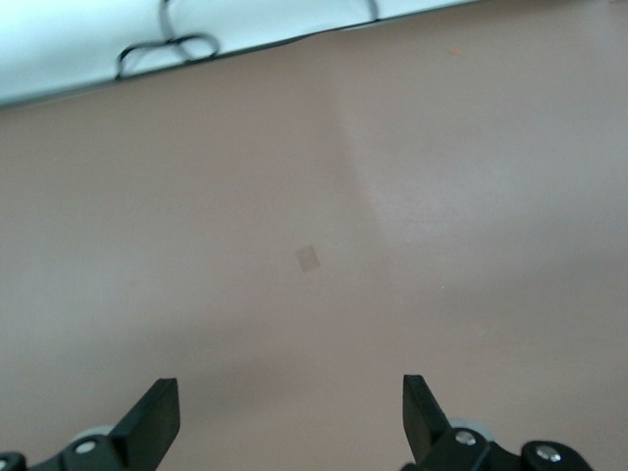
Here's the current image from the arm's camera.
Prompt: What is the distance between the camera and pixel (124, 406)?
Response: 18.6 inches.

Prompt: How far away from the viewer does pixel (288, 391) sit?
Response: 18.9 inches.

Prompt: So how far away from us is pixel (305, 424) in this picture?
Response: 18.9 inches.

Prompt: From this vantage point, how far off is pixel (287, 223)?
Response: 19.3 inches.

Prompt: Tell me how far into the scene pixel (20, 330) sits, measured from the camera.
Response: 18.6 inches.

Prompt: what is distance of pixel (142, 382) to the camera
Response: 18.7 inches.

